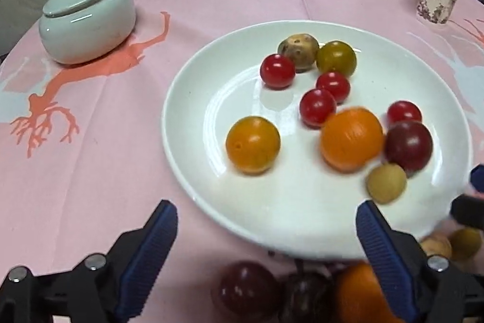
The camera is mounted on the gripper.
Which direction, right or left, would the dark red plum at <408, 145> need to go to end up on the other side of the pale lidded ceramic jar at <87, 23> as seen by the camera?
left
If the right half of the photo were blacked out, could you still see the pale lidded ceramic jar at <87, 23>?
yes
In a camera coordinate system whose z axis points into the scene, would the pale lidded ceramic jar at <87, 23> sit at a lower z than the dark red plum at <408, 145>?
no
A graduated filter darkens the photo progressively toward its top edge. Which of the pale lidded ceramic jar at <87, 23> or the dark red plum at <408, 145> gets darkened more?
the pale lidded ceramic jar
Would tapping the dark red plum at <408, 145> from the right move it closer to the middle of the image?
yes
